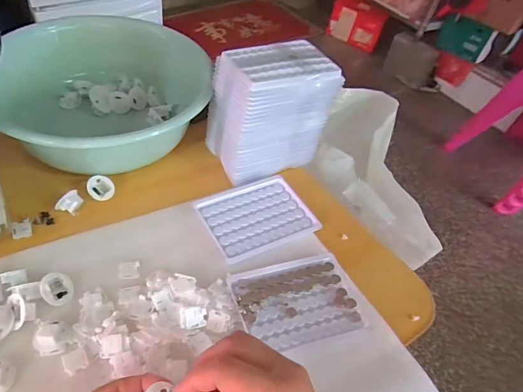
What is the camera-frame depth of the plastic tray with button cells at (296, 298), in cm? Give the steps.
Edges: (241, 318), (347, 286)
Physical size parallel to the image plane ≈ 11.6 cm
Size in pixels = √((347 − 241)² + (318 − 286)²) = 111 px
Focal length ≈ 370 px
Depth = focal length × physical size ÷ size in pixels = 370 × 11.6 ÷ 111 = 38.7 cm
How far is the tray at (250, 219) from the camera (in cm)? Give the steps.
Edges: (209, 233), (300, 198)
Physical size parallel to the image plane ≈ 11.8 cm
Size in pixels = √((300 − 209)² + (233 − 198)²) = 97 px
Depth = focal length × physical size ÷ size in pixels = 370 × 11.8 ÷ 97 = 45.0 cm
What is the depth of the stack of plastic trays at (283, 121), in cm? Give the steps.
Edges: (273, 43), (273, 174)
Physical size parallel to the image plane ≈ 17.4 cm
Size in pixels = 174 − 43 = 131 px
Depth = focal length × physical size ÷ size in pixels = 370 × 17.4 ÷ 131 = 49.1 cm
